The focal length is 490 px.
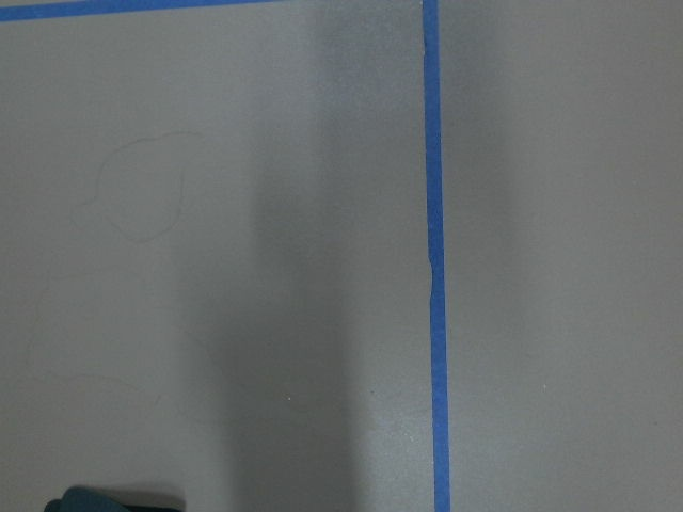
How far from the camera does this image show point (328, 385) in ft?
1.070

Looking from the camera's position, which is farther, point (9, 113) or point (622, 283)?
point (9, 113)

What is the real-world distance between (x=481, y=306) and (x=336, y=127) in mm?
150

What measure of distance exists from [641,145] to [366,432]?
0.831 feet

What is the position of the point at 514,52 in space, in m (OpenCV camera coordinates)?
(0.110, -0.128, 0.313)

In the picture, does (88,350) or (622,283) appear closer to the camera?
(622,283)

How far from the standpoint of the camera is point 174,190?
0.333 metres

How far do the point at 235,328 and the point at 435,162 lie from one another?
0.564 ft

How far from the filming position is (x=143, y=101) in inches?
13.16

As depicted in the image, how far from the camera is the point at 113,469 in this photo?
339 mm

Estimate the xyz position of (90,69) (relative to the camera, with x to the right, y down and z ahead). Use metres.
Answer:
(-0.173, -0.127, 0.337)

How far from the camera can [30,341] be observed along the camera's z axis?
1.127ft

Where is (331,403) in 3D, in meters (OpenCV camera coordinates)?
(-0.007, 0.099, 0.326)

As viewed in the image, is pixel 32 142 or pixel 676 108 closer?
pixel 676 108

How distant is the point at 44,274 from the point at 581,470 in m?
0.381

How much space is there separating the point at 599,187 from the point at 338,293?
0.179m

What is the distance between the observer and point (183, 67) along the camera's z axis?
33.2cm

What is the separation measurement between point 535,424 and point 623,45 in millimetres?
246

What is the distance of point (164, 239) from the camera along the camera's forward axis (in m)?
0.334

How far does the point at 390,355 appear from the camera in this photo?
0.322m

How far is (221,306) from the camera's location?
332 millimetres
